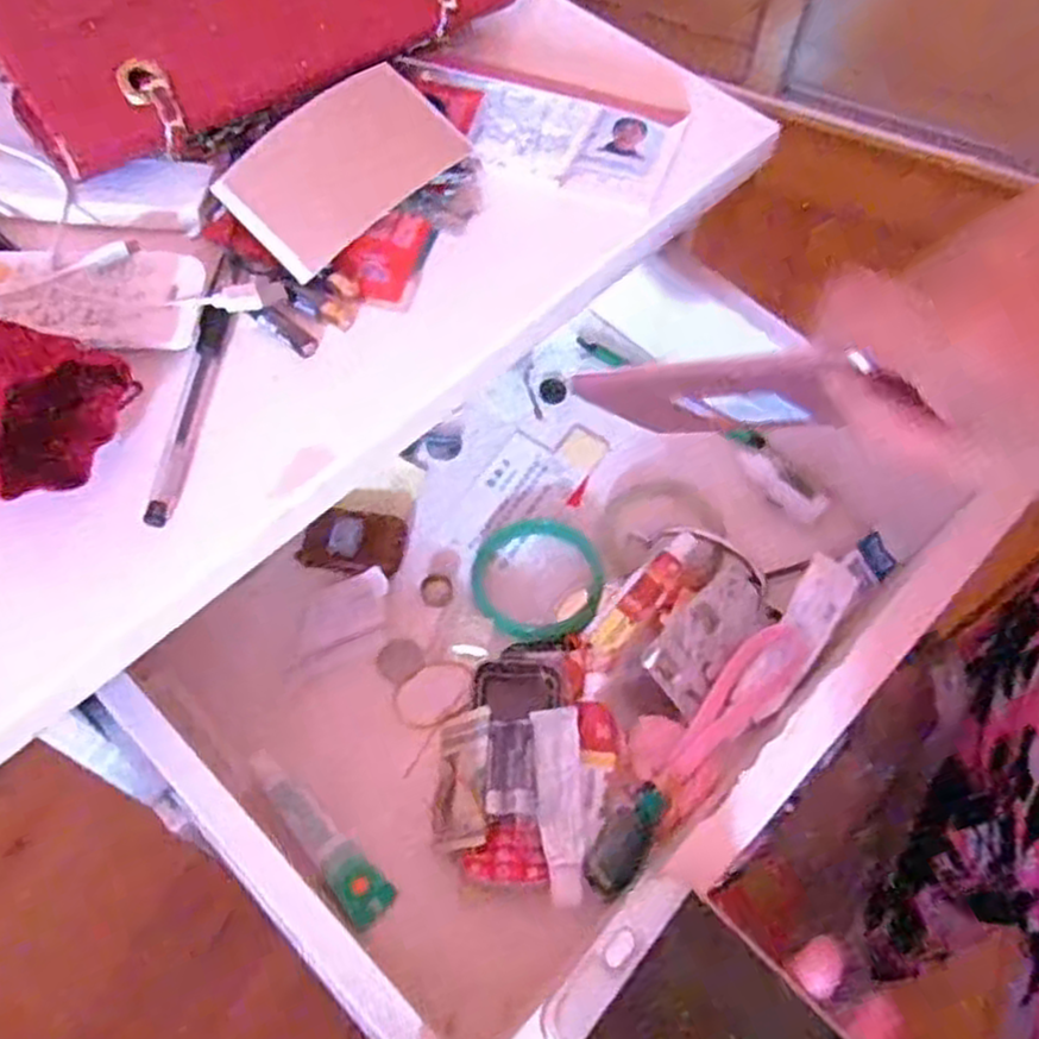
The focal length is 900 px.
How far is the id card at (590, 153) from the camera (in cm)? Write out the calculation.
Opposite edges: (473, 125), (669, 166)
Physical size ≈ 10.2 cm
Size in the image = √((669 - 473)² + (166 - 125)²) = 200 px
Depth = focal length · physical size / size in the image = 900 · 10.2 / 200 = 45.9 cm
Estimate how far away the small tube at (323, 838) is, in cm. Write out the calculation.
Opposite edges: (250, 761), (388, 911)
Physical size ≈ 10.0 cm
Size in the image = √((388 - 250)² + (911 - 761)²) = 204 px
Depth = focal length · physical size / size in the image = 900 · 10.0 / 204 = 44.1 cm
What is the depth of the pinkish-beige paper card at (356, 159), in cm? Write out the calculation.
Opposite edges: (250, 234), (425, 97)
Physical size ≈ 10.5 cm
Size in the image = √((425 - 250)² + (234 - 97)²) = 222 px
Depth = focal length · physical size / size in the image = 900 · 10.5 / 222 = 42.6 cm
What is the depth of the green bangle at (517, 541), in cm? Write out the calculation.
Opposite edges: (470, 581), (604, 581)
Physical size ≈ 7.7 cm
Size in the image = 604 - 470 = 134 px
Depth = focal length · physical size / size in the image = 900 · 7.7 / 134 = 51.7 cm
